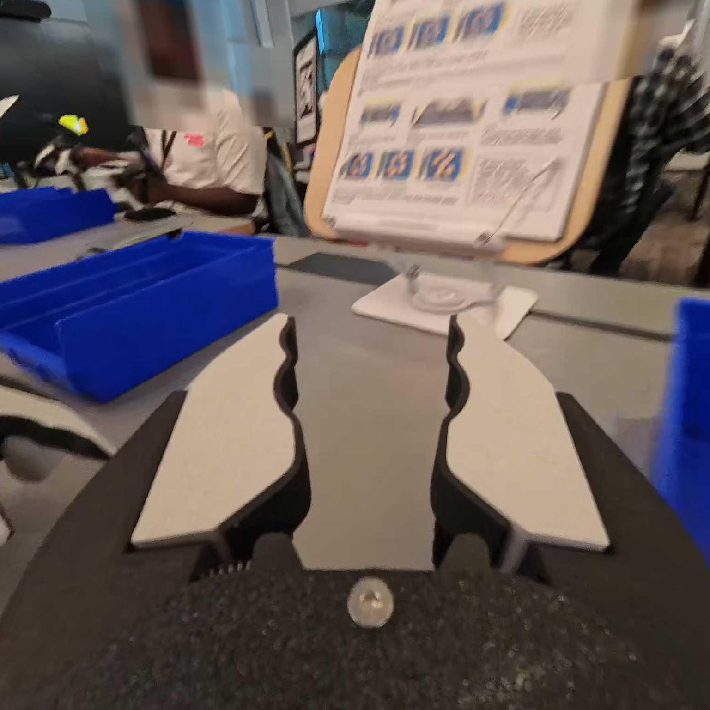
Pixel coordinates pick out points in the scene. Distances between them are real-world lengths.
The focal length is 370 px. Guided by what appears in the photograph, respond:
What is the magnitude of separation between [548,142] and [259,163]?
1.235 meters

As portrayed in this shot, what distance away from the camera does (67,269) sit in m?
0.515

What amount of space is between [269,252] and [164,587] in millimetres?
509

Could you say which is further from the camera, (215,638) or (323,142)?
(323,142)

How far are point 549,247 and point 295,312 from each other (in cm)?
35.4

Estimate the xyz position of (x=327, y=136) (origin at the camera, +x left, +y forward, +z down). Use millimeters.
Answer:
(34, 478, -288)

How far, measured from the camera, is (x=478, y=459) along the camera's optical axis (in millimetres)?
73

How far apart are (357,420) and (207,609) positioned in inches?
11.53

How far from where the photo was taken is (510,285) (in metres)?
0.561

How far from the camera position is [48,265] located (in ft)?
2.683

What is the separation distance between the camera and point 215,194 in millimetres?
1253

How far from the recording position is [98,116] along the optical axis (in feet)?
10.835

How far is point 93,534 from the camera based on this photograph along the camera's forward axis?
0.210ft

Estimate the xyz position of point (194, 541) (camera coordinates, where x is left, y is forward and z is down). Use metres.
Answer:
(0.026, 0.063, 0.030)

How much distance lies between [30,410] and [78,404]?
180 mm

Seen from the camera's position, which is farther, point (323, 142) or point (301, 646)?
point (323, 142)

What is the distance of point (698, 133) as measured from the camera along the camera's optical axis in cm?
120.6

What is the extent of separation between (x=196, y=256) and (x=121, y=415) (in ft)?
1.143

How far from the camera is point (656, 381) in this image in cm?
33.7

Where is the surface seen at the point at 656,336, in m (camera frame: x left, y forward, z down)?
(-0.342, 0.401, -0.023)
